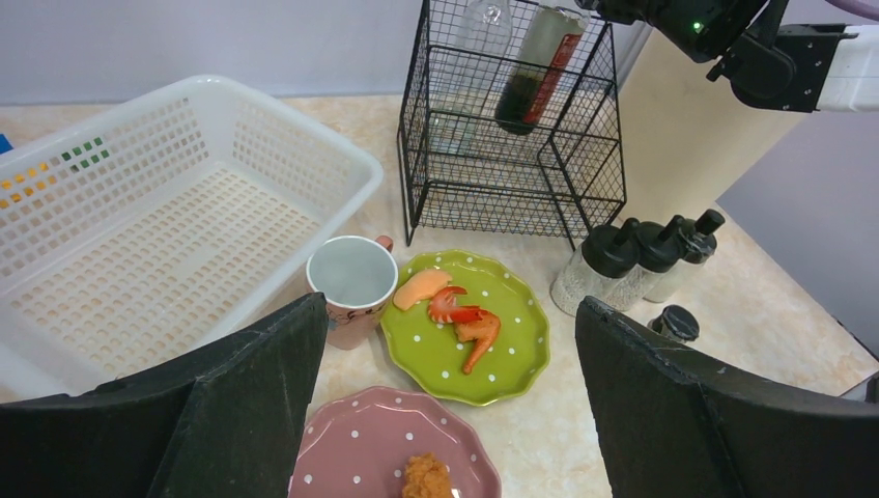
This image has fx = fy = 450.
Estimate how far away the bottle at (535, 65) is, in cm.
57.7
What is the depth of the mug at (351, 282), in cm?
45.0
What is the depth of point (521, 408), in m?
0.470
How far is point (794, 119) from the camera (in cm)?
55.6
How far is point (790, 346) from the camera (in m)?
0.630
